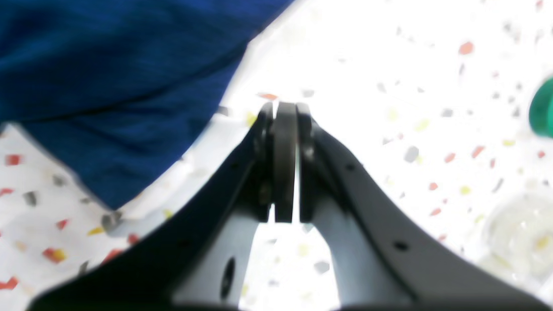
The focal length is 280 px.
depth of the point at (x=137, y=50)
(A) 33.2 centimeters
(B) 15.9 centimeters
(B) 15.9 centimeters
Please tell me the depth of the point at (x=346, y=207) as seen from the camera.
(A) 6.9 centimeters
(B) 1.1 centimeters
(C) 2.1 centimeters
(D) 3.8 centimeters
(A) 6.9 centimeters
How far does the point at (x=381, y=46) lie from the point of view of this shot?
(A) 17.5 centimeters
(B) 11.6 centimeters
(A) 17.5 centimeters
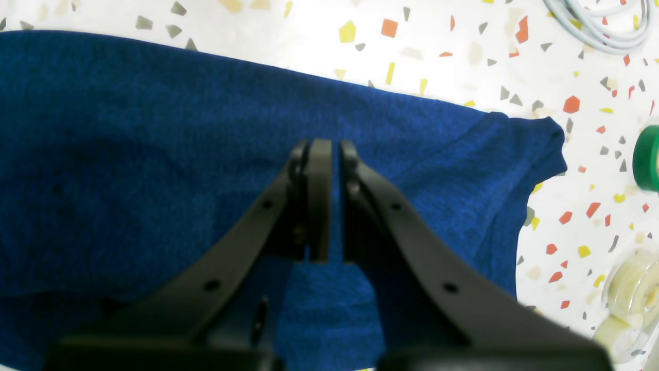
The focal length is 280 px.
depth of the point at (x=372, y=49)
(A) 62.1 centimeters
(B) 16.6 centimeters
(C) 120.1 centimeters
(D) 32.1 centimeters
(B) 16.6 centimeters
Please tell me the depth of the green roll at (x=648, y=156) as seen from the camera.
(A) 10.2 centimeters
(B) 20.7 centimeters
(B) 20.7 centimeters
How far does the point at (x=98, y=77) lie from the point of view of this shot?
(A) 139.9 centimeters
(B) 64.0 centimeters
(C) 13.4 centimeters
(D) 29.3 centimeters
(C) 13.4 centimeters
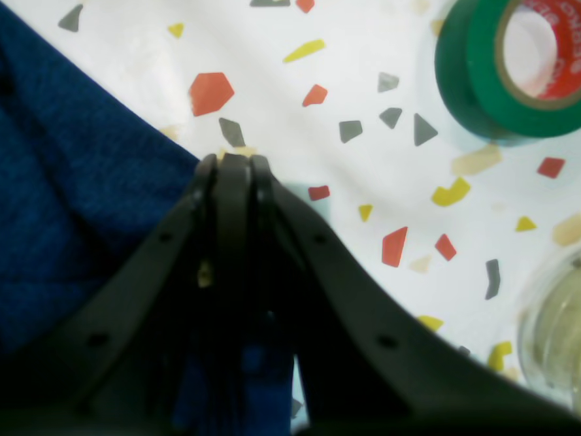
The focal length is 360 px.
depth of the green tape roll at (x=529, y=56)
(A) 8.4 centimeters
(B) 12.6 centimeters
(B) 12.6 centimeters
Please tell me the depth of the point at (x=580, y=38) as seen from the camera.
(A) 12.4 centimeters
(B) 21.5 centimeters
(A) 12.4 centimeters
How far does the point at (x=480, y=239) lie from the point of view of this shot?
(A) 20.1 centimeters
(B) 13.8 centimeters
(B) 13.8 centimeters
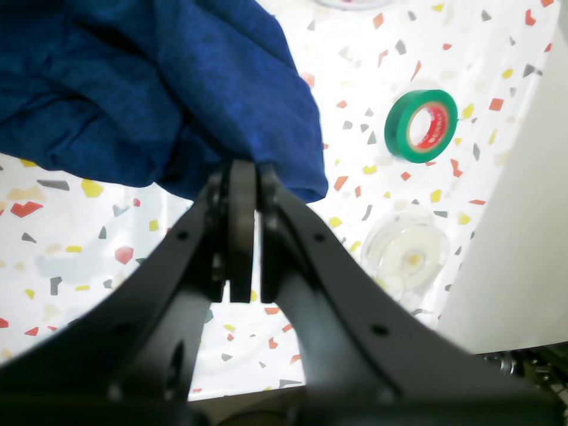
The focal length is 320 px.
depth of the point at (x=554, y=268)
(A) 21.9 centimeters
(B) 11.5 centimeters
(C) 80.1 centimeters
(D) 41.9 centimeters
(D) 41.9 centimeters
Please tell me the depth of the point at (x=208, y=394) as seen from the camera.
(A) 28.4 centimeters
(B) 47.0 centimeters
(A) 28.4 centimeters
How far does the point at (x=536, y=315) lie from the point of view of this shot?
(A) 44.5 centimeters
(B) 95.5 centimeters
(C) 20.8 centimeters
(A) 44.5 centimeters
